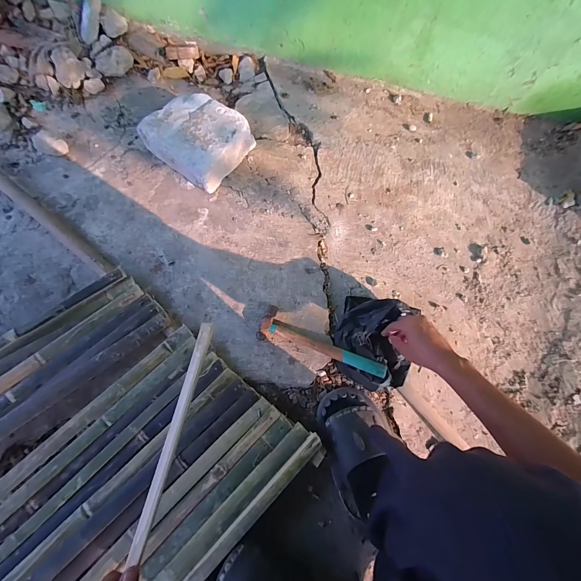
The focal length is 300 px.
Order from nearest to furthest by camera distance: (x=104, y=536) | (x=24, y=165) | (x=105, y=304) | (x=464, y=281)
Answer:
1. (x=104, y=536)
2. (x=105, y=304)
3. (x=464, y=281)
4. (x=24, y=165)

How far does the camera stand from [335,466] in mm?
611

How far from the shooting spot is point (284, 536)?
55.7 cm

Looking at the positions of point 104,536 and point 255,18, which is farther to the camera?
point 255,18

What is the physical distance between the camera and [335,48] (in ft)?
2.70

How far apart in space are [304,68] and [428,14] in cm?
34.3

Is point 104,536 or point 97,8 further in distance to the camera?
point 97,8

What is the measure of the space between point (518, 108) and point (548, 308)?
1.833 ft

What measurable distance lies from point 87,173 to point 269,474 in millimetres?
876

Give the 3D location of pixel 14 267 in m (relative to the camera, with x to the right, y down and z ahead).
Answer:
(-0.672, -0.056, 0.726)

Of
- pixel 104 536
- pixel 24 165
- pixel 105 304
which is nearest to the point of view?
pixel 104 536

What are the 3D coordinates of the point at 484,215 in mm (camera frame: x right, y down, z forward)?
(512, -197, 786)

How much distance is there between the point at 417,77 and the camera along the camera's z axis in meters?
0.84

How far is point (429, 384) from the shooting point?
67.8cm

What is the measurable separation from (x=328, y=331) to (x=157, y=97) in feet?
2.79

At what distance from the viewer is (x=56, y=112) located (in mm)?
864

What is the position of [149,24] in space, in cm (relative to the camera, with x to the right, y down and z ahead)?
(-43.4, -81.8, 92.0)

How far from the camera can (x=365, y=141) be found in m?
0.82

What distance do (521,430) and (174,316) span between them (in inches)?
25.82

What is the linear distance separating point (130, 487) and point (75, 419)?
0.555ft

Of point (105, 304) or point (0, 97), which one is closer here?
point (105, 304)

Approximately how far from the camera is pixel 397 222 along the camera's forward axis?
2.533ft

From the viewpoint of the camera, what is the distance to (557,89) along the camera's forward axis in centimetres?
76.2
